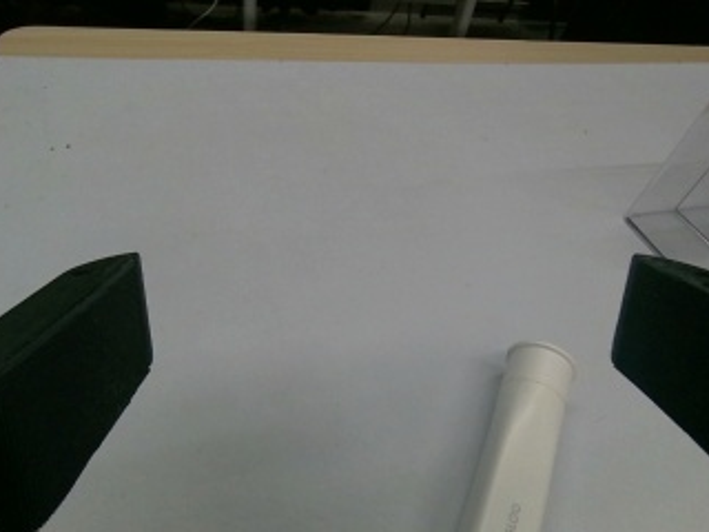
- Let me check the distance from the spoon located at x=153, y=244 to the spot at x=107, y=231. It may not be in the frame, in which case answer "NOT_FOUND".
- NOT_FOUND
- Do you see a tube anywhere?
- yes
